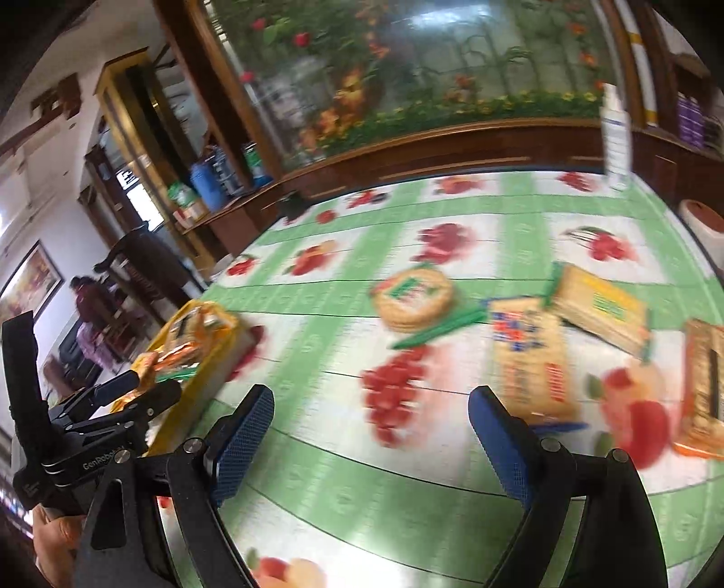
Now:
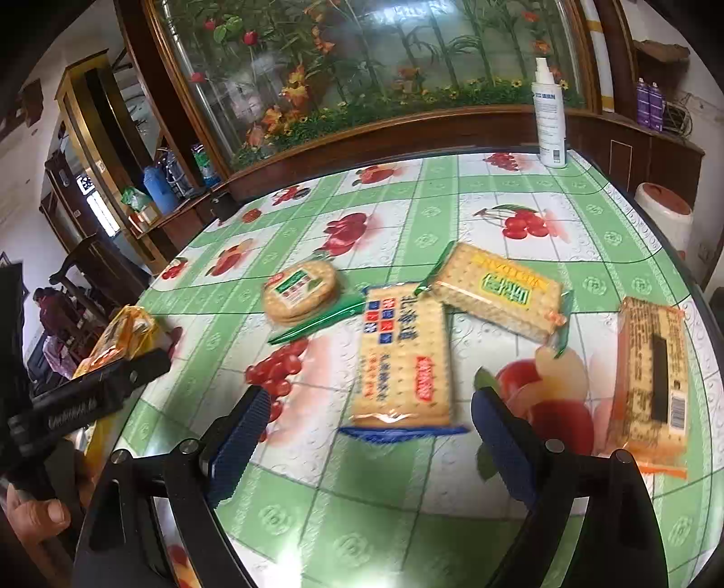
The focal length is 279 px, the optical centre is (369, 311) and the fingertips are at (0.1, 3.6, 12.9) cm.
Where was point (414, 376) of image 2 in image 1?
[547, 381]
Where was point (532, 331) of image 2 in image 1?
[629, 344]
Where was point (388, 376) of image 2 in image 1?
[524, 381]
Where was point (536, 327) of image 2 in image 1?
[632, 341]
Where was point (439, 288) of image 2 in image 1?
[560, 304]
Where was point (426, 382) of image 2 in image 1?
[558, 386]
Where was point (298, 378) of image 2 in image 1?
[427, 384]
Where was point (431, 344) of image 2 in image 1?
[558, 353]
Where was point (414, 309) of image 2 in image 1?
[538, 321]
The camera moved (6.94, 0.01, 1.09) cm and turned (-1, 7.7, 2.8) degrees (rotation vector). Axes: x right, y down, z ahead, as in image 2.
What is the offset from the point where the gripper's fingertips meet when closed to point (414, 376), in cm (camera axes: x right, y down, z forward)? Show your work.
Same point in image 1: (547, 381)
Lens distortion: too large to triangulate
Estimated depth ≈ 15.1 cm
Right of the camera = (x − centre x) × depth ÷ focal length = (414 − 369) × 15.1 ÷ 279 = 2.4 cm
Down from the camera = (y − centre y) × depth ÷ focal length = (376 − 311) × 15.1 ÷ 279 = 3.5 cm
Offset = (right, down, depth) − fingertips = (2.4, 3.5, 15.1) − (0.1, 3.6, 12.9) = (2.3, -0.1, 2.2) cm
Between the fingers? no
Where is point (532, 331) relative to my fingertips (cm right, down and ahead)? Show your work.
Same point in image 1: (629, 344)
Lens distortion: too large to triangulate
Estimated depth ≈ 14.8 cm
Right of the camera ≈ 9.9 cm
Down from the camera ≈ 1.2 cm
Offset = (right, down, depth) − fingertips = (9.9, 1.2, 14.8) − (0.1, 3.6, 12.9) = (9.8, -2.4, 1.9) cm
Between the fingers? no
